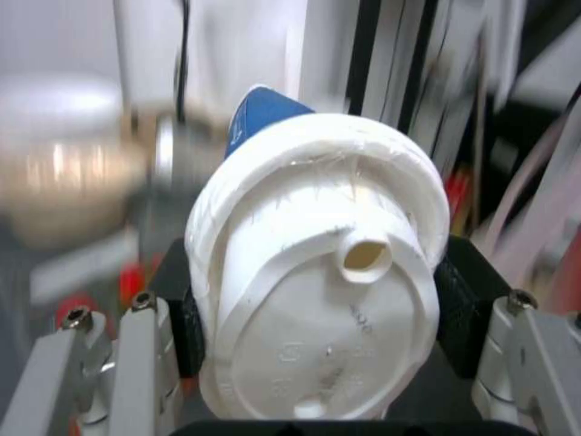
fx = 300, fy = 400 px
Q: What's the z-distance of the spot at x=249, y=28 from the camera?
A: 75.3 cm
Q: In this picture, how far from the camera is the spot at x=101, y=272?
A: 39.8 cm
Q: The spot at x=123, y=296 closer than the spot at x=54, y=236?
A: Yes
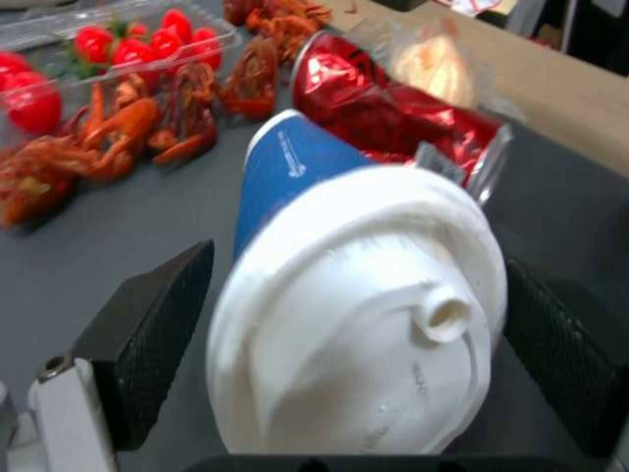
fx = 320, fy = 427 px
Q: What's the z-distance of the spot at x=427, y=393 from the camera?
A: 9.3 cm
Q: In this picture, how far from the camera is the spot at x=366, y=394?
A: 8.8 cm
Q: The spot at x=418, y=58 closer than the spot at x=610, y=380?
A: No
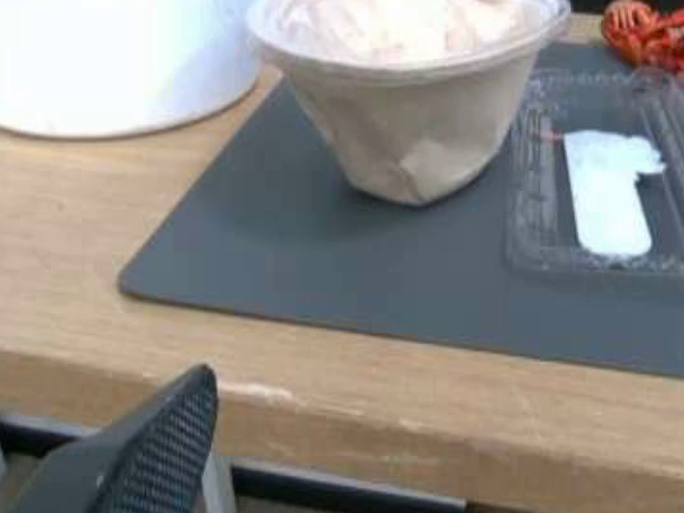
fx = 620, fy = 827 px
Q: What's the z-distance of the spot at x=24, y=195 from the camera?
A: 33.9 cm
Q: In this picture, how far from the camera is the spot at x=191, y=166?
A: 36.0 cm
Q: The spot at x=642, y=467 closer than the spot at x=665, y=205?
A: Yes
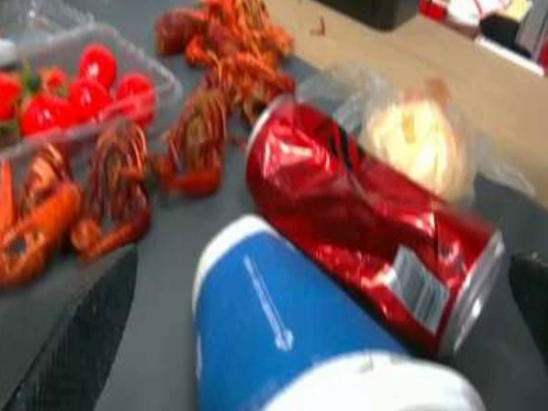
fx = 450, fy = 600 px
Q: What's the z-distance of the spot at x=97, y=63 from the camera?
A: 35.7 cm
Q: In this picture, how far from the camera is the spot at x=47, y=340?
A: 8.2 cm
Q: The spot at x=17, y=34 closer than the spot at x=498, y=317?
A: No
